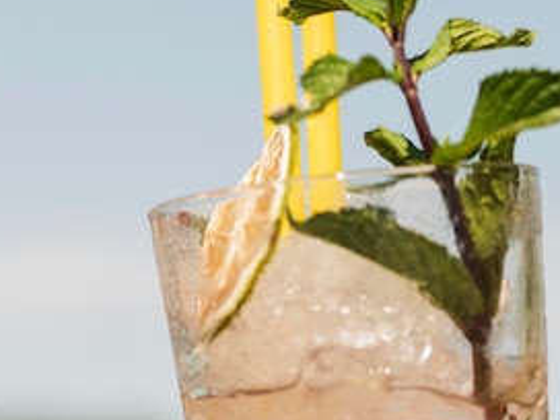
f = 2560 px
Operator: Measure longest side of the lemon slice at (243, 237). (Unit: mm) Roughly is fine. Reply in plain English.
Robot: The span of the lemon slice at (243, 237) along its longest direction is 45 millimetres.
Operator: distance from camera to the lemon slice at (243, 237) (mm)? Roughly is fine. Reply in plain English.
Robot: The lemon slice at (243, 237) lies at roughly 503 millimetres from the camera.
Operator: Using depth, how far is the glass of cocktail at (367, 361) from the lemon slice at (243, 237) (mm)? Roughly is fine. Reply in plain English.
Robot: The segment joining the glass of cocktail at (367, 361) and the lemon slice at (243, 237) has a length of 34 millimetres.
